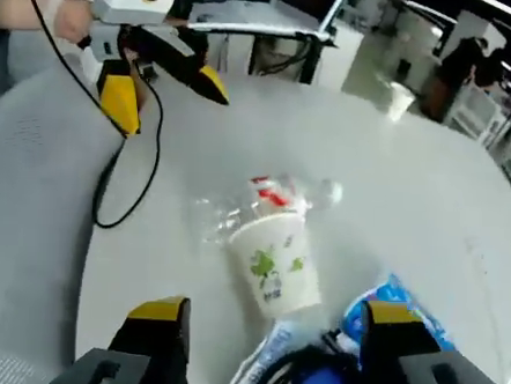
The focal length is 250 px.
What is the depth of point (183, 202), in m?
0.270
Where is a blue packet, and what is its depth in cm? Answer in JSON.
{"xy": [391, 293], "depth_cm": 20.4}
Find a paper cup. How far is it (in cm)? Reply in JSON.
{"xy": [271, 248], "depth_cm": 19.6}
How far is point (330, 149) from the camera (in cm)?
39.8
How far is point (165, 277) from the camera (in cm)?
21.2
